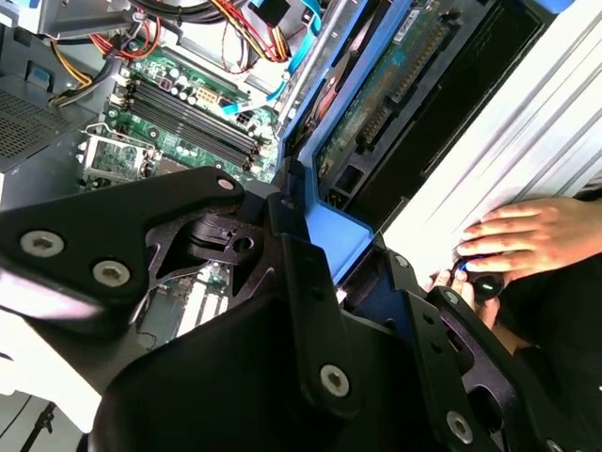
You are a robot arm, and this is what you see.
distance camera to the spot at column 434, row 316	10 cm.
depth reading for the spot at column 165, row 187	10 cm.
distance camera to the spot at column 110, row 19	29 cm.
